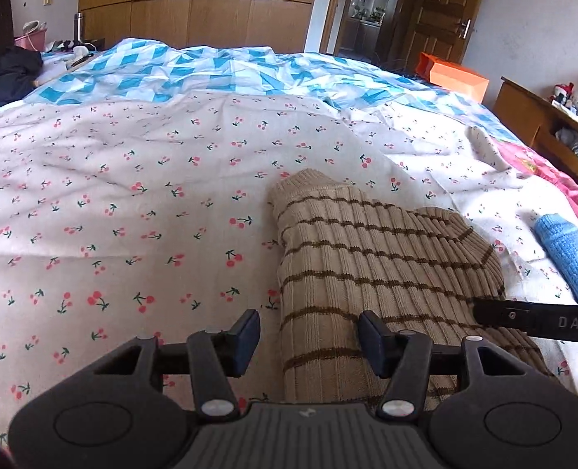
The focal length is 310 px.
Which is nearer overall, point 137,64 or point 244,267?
point 244,267

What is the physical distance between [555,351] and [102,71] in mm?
1074

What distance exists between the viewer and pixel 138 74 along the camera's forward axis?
60.5 centimetres

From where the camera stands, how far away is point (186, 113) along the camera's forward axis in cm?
38.6

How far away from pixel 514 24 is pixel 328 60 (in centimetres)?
175.5

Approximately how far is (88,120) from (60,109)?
10.3 cm

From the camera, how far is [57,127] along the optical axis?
1.226 ft

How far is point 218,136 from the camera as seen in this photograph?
1.195ft

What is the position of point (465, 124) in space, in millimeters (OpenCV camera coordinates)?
(409, -263, 604)

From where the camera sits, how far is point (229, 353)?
0.098 m

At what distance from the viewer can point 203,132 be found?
1.210 ft

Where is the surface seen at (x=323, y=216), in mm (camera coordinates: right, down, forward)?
(25, -13, 225)

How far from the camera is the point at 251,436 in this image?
1.96 inches

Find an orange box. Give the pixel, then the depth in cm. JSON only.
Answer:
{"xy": [453, 73], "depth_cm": 93.4}

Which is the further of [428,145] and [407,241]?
[428,145]

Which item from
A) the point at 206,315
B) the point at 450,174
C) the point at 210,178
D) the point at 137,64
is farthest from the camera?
the point at 137,64

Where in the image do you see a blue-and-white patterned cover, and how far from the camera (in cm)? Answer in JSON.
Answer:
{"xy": [206, 71], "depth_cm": 63.4}

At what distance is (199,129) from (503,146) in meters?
0.678

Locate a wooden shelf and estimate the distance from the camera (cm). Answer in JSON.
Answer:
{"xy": [552, 124], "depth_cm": 96.2}

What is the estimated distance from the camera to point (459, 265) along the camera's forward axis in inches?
8.09

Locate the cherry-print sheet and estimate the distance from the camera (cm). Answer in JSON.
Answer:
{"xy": [119, 190], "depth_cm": 27.6}
